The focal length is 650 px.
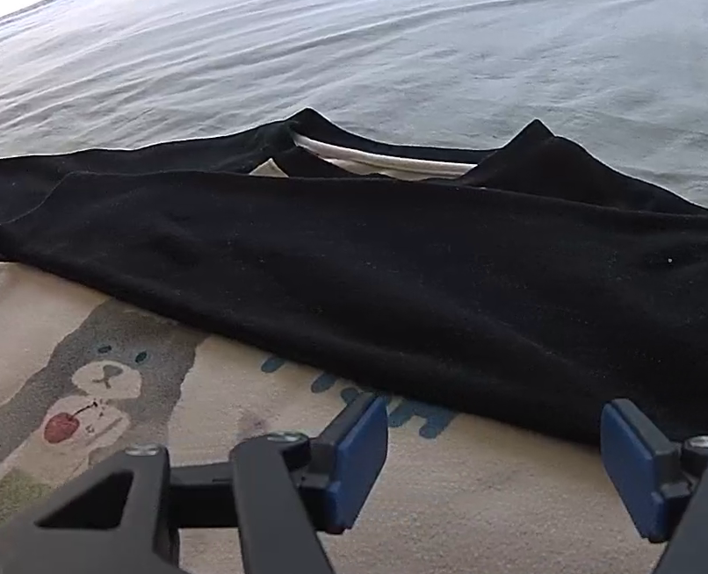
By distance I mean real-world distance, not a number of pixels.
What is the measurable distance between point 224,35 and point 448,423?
566mm

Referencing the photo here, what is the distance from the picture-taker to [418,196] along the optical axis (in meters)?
0.303

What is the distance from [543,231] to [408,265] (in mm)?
61

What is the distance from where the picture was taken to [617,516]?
0.534 ft

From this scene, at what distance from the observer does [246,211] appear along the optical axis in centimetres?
32.2

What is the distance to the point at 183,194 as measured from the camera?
0.353 m

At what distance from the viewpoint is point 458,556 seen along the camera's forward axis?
16.5 cm

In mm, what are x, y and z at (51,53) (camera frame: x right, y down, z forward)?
(-418, -296, 769)

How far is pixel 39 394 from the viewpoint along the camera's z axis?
0.246 meters

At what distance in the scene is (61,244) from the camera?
0.330 meters

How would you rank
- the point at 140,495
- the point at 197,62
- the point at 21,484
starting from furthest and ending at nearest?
the point at 197,62, the point at 21,484, the point at 140,495

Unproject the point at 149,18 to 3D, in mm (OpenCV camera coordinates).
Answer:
(-290, -351, 805)

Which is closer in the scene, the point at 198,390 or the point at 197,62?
the point at 198,390

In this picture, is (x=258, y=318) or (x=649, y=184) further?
(x=649, y=184)

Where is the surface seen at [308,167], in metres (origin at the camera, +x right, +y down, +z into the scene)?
(-0.025, -0.064, 0.350)

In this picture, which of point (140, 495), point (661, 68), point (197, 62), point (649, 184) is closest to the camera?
point (140, 495)

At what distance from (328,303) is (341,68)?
12.21 inches

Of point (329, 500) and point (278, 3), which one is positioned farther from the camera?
point (278, 3)

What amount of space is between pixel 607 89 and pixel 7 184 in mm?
428

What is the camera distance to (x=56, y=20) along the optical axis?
0.960m

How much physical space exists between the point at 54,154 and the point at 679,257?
0.441 m

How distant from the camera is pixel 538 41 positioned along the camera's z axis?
50.3 cm

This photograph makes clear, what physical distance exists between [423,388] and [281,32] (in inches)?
19.94
